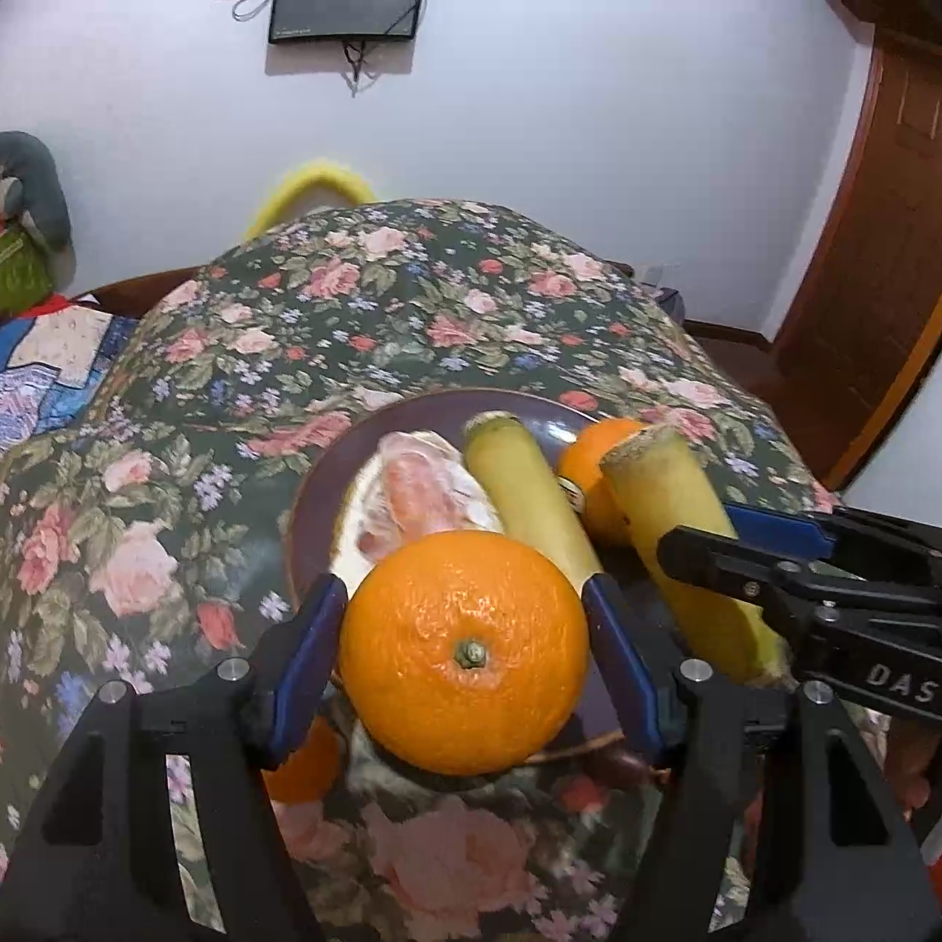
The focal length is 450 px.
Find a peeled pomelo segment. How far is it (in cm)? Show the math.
Pixel: (415, 488)
Edges: (335, 528), (468, 472)
Size in pixels = sqrt((468 - 335)^2 + (528 - 472)^2) = 144 px
True size ≈ 5.9 cm
Distance = focal length * true size / size in pixels = 450 * 5.9 / 144 = 18.4 cm
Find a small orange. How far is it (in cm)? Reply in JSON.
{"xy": [604, 521], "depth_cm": 19.0}
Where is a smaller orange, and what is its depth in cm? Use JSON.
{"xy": [306, 777], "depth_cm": 11.2}
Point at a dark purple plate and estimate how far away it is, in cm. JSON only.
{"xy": [443, 414], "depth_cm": 24.1}
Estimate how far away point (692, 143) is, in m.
1.136
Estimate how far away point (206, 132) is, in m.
0.832
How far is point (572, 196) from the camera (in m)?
1.274
